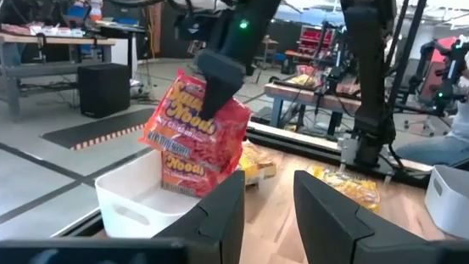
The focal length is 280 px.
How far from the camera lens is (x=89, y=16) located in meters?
3.963

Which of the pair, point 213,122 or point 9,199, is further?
point 9,199

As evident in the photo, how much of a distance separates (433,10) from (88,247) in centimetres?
548.1

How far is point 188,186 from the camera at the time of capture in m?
0.476

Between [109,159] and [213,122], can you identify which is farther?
[109,159]

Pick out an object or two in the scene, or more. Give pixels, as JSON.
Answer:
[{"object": "tub", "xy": [137, 201]}]

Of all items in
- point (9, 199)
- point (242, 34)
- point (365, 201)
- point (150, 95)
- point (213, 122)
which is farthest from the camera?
point (150, 95)

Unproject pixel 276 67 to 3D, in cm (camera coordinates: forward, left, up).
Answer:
(566.3, -86.3, 132.8)

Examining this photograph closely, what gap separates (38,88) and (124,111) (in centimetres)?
96.9

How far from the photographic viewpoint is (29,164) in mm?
2187

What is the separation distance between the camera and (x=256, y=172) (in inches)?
19.97

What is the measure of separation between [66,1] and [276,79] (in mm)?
3277

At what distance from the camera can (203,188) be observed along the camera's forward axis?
18.30 inches

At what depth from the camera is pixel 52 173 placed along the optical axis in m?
2.095

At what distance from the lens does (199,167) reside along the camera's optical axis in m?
0.448

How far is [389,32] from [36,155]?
8.825 feet

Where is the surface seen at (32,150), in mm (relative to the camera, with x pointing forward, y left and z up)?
(2403, 1719, -161)

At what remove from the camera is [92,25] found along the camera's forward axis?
3.923 meters
